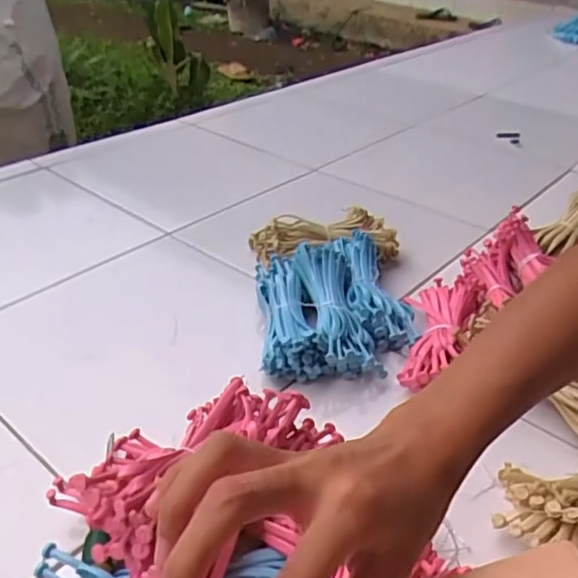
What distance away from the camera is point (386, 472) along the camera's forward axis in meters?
0.244

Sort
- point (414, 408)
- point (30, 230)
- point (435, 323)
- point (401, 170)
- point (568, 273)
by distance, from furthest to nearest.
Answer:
point (401, 170) > point (30, 230) > point (435, 323) > point (568, 273) > point (414, 408)

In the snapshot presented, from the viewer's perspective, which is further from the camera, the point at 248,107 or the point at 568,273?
the point at 248,107

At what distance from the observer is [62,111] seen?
1.455 m

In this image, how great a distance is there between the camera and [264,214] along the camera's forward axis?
1142 mm

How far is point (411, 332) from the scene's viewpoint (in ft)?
2.491

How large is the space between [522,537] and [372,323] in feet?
0.960

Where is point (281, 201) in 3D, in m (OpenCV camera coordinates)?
(-0.014, -0.169, 1.150)

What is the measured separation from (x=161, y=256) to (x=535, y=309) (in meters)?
0.665

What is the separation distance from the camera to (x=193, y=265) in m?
0.890

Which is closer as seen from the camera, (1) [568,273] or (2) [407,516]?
(2) [407,516]

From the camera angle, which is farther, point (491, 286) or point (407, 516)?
point (491, 286)

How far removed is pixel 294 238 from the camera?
88.7 centimetres

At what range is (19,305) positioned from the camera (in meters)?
0.812

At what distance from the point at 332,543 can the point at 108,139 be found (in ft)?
3.865

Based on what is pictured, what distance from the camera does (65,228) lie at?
3.441ft

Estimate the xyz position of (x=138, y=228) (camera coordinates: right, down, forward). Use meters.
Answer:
(-0.256, -0.103, 1.013)

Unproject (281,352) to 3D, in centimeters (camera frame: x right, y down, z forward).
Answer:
(-0.8, 7.2, 67.2)

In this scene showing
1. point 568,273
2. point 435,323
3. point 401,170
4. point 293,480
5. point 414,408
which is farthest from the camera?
point 401,170

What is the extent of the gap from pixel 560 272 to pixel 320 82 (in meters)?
1.410

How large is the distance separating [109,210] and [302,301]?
1.483 ft

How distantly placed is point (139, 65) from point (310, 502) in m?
2.138

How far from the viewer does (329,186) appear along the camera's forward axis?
1230 mm
